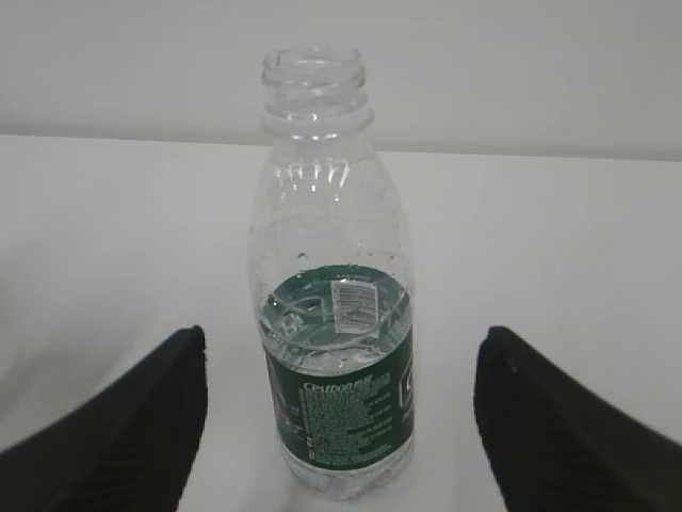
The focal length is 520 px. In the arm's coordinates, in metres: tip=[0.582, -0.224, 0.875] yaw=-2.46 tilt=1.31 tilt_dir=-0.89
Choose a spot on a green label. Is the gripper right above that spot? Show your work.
Green label: at (339, 421)
Where the gripper would land: below the image
Gap right in the image: about 0.000 m
Gap up in the image: about 0.027 m
Image right, in the arm's axes = (cos(yaw), sin(yaw)) = (cos(-2.46), sin(-2.46)) = (-0.777, -0.630)
Image up, in the arm's axes = (-sin(yaw), cos(yaw)) = (0.630, -0.777)
Move = gap right * image right + gap up * image up = 0.000 * (-0.777, -0.630) + 0.027 * (0.630, -0.777) = (0.017, -0.021) m
New position = tip + move = (0.582, -0.224) + (0.017, -0.021) = (0.599, -0.245) m
Length of the move = sqrt(0.017^2 + (-0.021)^2) = 0.027 m
Lined up (within 0.02 m)? 0.027 >= 0.02, so no
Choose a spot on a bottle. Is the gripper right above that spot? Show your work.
Bottle: at (330, 271)
Where the gripper would land: below the image
Gap right in the image: about -0.001 m
Gap up in the image: about 0.055 m
Image right, in the arm's axes = (cos(yaw), sin(yaw)) = (cos(-2.46), sin(-2.46)) = (-0.777, -0.630)
Image up, in the arm's axes = (-sin(yaw), cos(yaw)) = (0.630, -0.777)
Move = gap right * image right + gap up * image up = -0.001 * (-0.777, -0.630) + 0.055 * (0.630, -0.777) = (0.035, -0.042) m
New position = tip + move = (0.582, -0.224) + (0.035, -0.042) = (0.617, -0.266) m
Length of the move = sqrt(0.035^2 + (-0.042)^2) = 0.055 m
Lined up (within 0.02 m)? 0.055 >= 0.02, so no
